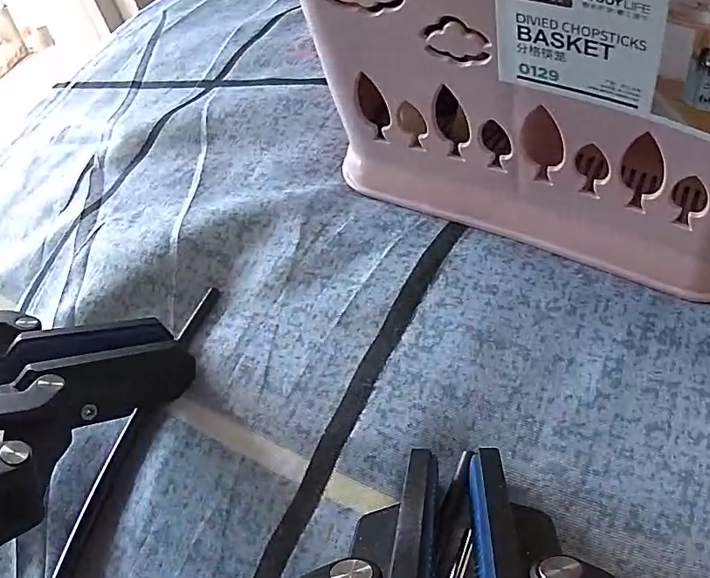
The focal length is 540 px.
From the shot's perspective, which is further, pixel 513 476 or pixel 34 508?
pixel 513 476

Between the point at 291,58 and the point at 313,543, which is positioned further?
the point at 291,58

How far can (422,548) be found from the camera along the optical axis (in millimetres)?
84

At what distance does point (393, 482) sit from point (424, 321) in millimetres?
46

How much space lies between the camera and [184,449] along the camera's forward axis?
0.143 metres

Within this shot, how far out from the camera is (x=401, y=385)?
0.139m

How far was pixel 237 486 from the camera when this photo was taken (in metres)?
0.133

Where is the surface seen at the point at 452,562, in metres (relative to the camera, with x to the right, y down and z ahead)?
(0.020, 0.061, 0.108)

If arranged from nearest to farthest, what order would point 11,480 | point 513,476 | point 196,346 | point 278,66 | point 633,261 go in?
point 11,480, point 513,476, point 633,261, point 196,346, point 278,66

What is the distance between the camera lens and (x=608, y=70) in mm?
103

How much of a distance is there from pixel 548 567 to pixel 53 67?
3421mm

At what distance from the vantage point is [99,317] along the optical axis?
18.3 cm

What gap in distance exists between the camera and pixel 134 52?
13.41 inches

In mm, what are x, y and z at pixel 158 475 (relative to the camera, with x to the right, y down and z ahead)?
(-58, 51, 140)

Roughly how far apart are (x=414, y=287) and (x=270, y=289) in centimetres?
4.6

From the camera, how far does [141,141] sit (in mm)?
252

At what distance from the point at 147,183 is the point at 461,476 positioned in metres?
0.185

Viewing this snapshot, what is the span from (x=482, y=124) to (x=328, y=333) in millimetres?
73

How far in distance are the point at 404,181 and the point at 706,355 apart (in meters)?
0.109

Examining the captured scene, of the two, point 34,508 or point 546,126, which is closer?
point 34,508

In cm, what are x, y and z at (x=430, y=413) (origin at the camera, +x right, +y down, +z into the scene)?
(1.9, 3.1, 13.1)

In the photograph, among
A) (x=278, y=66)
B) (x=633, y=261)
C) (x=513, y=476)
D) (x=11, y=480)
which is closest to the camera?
(x=11, y=480)

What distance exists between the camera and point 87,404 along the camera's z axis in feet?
0.420
